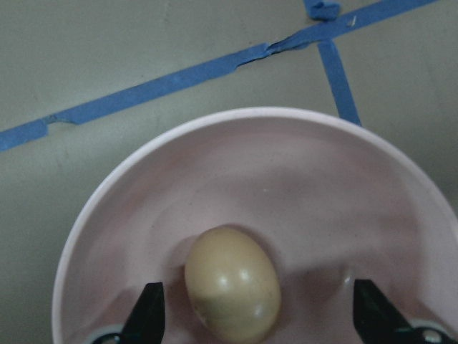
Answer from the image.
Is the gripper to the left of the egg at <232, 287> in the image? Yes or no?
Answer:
No.
